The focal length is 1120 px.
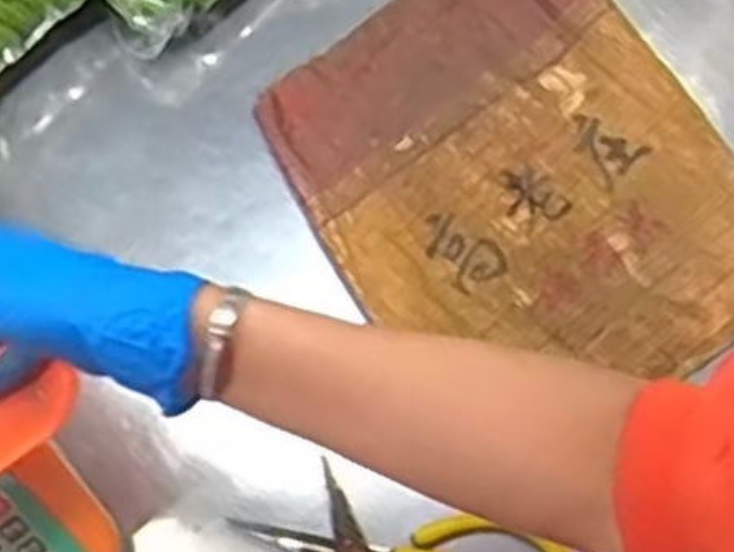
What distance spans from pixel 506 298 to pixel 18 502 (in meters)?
0.293

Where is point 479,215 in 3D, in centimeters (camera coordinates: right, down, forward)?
(6.7, -3.5, 67.8)

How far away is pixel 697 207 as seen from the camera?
2.228 feet

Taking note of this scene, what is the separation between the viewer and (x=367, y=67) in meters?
0.713

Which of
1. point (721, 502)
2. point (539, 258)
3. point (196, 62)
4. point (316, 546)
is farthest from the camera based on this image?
point (196, 62)

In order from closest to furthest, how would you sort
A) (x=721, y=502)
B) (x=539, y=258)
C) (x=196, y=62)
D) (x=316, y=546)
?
(x=721, y=502), (x=316, y=546), (x=539, y=258), (x=196, y=62)

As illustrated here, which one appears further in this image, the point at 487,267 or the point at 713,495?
the point at 487,267

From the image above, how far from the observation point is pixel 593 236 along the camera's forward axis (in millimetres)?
673

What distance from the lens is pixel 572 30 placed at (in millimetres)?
720

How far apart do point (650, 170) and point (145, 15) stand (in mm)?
317

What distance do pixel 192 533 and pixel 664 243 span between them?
12.77 inches

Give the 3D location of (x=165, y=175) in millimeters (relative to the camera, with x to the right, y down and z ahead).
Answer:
(-123, -61, 689)

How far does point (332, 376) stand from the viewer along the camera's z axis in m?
0.431

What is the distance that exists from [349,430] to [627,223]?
305 mm

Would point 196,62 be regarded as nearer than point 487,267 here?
No

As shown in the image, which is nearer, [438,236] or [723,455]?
[723,455]

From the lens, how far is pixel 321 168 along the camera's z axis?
685mm

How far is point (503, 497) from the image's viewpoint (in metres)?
0.431

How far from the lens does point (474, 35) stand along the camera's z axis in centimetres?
72.6

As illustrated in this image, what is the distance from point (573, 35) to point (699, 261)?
0.536 ft

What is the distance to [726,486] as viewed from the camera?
347 millimetres

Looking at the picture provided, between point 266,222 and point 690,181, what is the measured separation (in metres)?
0.257

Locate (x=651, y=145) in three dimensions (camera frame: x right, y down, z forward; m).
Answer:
(0.173, -0.078, 0.695)
